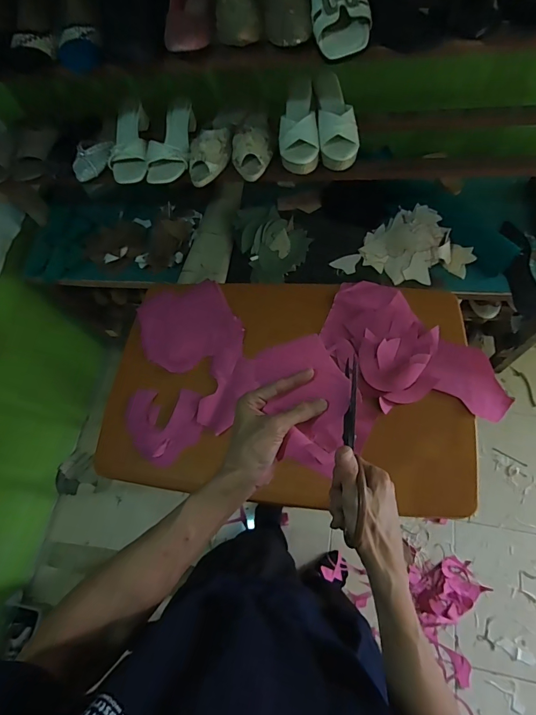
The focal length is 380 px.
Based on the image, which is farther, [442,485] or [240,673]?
[442,485]

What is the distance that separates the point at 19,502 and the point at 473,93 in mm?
1833

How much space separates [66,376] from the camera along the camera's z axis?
1412mm

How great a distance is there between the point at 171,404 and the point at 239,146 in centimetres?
56.5

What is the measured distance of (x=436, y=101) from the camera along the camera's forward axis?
0.982 meters

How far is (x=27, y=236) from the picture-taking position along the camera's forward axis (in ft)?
3.833

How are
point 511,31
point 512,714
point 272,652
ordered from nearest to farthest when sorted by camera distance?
point 272,652 < point 511,31 < point 512,714

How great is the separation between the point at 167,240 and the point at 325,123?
507 mm

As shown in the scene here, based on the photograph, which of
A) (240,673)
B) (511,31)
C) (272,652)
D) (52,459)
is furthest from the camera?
(52,459)

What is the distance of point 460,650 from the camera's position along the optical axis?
113.9cm

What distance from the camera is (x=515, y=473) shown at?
1299mm

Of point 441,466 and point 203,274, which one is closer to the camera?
point 441,466

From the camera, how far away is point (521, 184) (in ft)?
3.373

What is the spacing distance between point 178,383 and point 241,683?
58.8 centimetres

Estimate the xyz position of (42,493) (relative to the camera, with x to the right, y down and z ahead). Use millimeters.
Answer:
(-833, 500, 1409)

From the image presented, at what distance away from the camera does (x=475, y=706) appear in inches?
42.88

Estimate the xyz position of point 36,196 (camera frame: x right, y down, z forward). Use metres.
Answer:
(-0.696, -0.484, 1.149)

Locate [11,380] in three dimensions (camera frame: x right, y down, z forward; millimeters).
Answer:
(-804, 73, 1195)

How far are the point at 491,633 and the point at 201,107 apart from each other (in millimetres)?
1681

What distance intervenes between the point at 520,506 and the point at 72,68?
1650 mm

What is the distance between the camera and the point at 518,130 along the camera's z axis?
3.160 ft

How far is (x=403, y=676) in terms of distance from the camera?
1.137 feet
